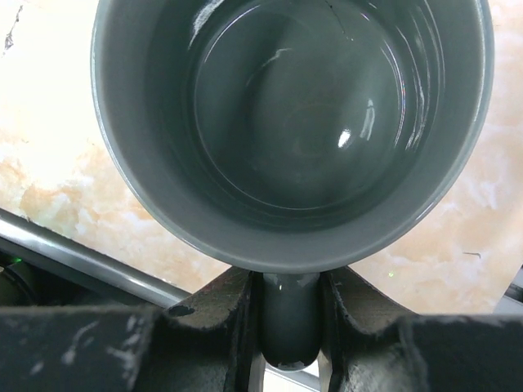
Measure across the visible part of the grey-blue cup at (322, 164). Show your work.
Real span ≈ 8.4 cm
Opposite edges: (117, 164), (463, 164)
Span in the image = 463 - 117 = 346 px
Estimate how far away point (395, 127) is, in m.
0.147
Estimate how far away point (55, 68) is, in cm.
17.3
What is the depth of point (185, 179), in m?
0.111
